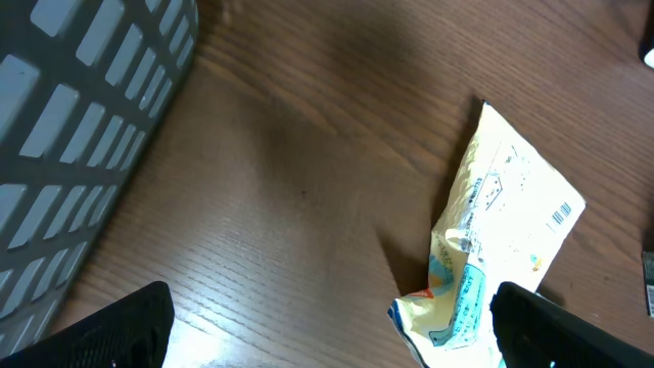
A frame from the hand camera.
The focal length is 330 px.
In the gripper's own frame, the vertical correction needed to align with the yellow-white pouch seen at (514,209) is 5.4cm down.
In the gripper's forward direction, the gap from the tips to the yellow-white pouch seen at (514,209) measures 14.4cm.
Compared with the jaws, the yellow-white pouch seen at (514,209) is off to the right.
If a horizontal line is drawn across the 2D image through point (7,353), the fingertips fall above it.
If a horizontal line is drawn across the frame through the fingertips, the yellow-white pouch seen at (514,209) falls above it.
